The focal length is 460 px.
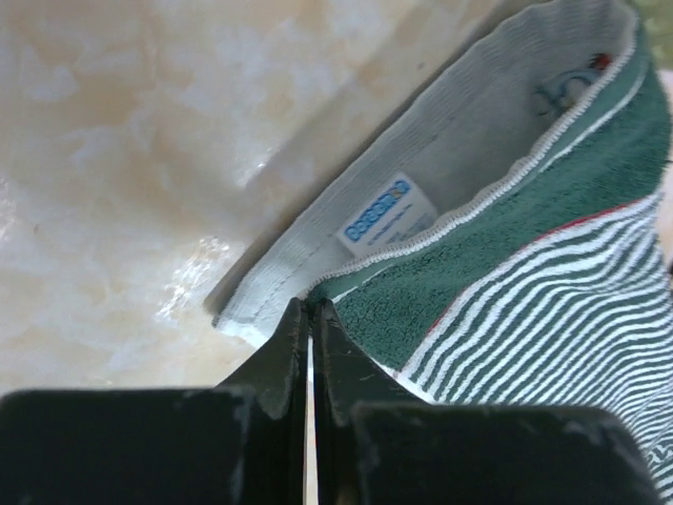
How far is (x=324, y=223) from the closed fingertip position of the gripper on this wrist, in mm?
39

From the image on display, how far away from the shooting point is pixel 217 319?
17.4 centimetres

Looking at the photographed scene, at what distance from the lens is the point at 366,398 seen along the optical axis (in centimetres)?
7.5

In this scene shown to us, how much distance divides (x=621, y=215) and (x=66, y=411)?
0.23m

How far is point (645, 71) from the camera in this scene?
16.5 centimetres

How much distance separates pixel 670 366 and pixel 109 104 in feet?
1.13

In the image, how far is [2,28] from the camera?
10.4cm

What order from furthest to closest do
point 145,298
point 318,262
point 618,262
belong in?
point 618,262, point 318,262, point 145,298

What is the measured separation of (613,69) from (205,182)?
0.14 metres

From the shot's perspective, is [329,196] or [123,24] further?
[329,196]

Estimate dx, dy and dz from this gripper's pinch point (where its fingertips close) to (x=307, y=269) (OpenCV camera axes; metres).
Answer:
(-0.003, -0.012, 0.029)

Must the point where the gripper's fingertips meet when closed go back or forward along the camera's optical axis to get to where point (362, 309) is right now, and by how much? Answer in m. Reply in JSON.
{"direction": "forward", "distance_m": 0.022}

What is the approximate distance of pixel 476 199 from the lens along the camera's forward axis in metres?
0.16

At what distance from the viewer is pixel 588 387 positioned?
274 mm

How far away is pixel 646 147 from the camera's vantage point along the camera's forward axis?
184 mm

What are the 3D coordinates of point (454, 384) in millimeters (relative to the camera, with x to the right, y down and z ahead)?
(56, 63, 218)

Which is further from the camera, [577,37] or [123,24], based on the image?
[577,37]

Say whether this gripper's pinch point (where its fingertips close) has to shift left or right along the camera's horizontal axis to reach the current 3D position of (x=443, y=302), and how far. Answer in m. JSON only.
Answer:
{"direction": "right", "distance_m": 0.052}

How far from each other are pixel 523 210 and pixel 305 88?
0.323 feet

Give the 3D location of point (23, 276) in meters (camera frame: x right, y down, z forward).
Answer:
(-0.095, 0.007, 0.132)

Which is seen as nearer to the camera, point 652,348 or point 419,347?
point 419,347

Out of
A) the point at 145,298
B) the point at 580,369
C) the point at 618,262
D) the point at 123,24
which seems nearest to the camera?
the point at 123,24

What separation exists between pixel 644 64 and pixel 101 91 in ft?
0.59

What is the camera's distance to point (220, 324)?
0.575 ft

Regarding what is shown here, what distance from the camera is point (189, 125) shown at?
135 mm

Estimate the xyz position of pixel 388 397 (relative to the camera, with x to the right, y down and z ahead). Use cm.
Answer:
(0.9, 2.5, 8.1)

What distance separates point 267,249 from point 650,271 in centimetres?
20.5
